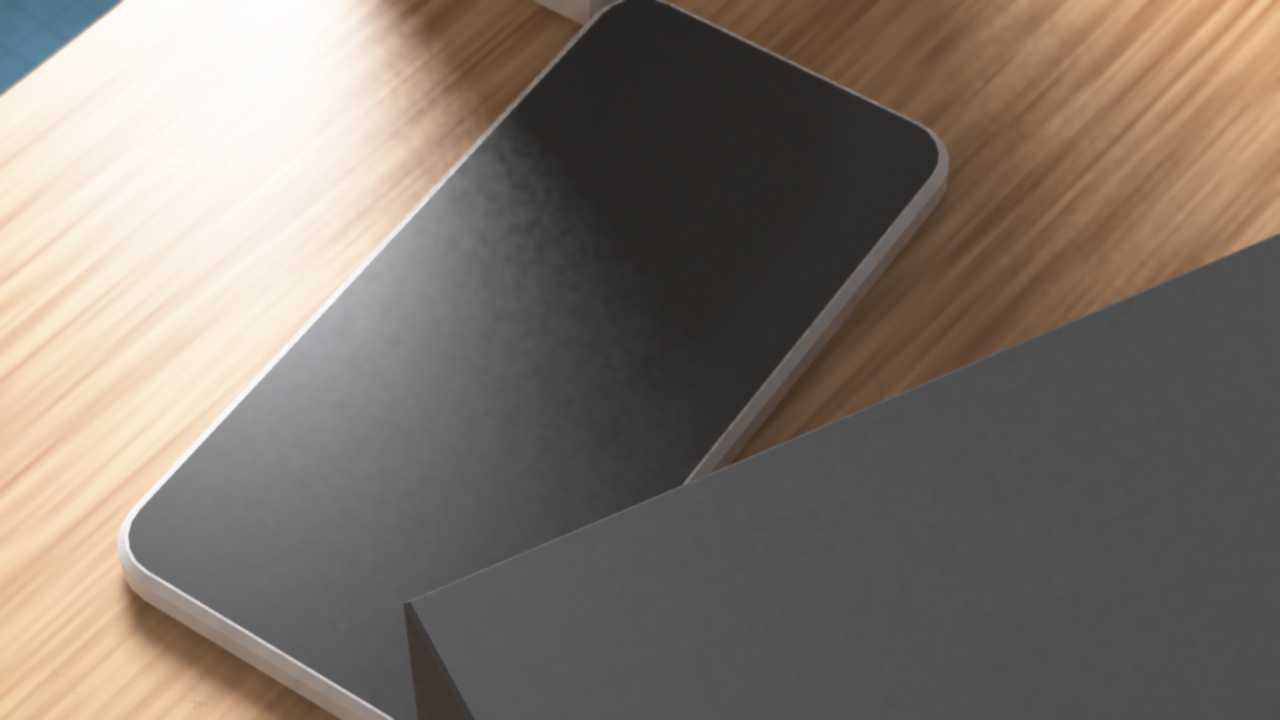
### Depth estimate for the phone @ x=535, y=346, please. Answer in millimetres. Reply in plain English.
The phone @ x=535, y=346 sits 521 mm from the camera.

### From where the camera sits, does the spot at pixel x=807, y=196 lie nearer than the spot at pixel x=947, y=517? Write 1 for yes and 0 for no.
0

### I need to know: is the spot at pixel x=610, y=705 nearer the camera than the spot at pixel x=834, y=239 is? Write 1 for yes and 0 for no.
1

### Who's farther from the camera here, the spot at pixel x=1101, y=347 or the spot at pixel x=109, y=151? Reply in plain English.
For the spot at pixel x=1101, y=347 versus the spot at pixel x=109, y=151, the deeper object is the spot at pixel x=109, y=151.

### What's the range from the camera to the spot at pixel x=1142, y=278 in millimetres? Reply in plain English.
The estimated depth of the spot at pixel x=1142, y=278 from the camera is 540 mm.

